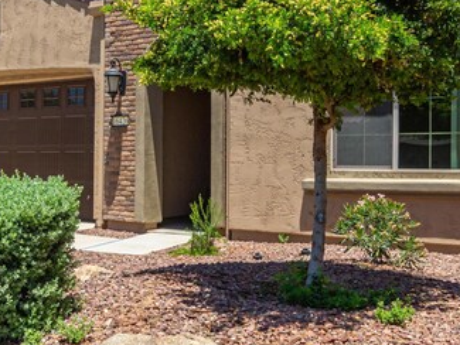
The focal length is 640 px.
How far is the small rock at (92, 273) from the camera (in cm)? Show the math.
Opposite edges: (77, 280), (109, 269)
True span ~ 35.5 cm
Span in the image = sqrt((109 - 77)**2 + (280 - 269)**2) = 34 px
Depth = focal length * true span / span in the image = 640 * 35.5 / 34 = 668.2 cm
